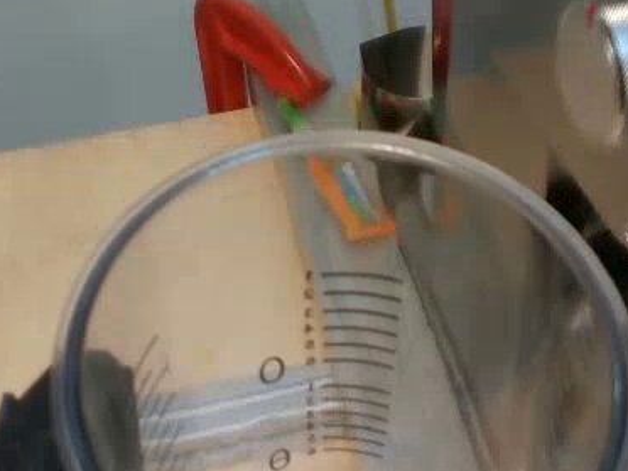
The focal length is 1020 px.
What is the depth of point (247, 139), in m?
0.66
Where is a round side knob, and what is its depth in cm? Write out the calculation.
Location: (618, 58)
Opposite edges: (618, 4), (622, 143)
Span in pixels = sqrt((622 - 618)^2 + (143 - 4)^2) = 139 px
True span: about 3.2 cm
Distance from the camera = focal length * true span / span in pixels = 1020 * 3.2 / 139 = 23.5 cm
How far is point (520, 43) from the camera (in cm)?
32.9
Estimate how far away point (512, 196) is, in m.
0.10
